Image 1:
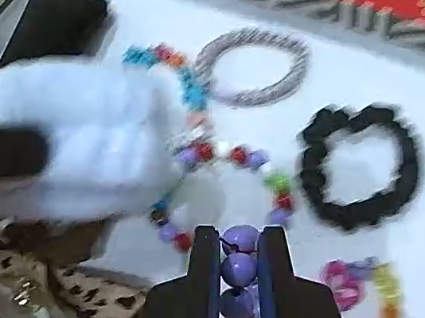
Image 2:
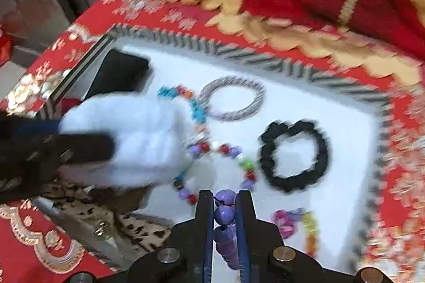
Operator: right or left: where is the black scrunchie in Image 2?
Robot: right
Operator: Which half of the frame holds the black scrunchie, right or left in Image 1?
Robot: right
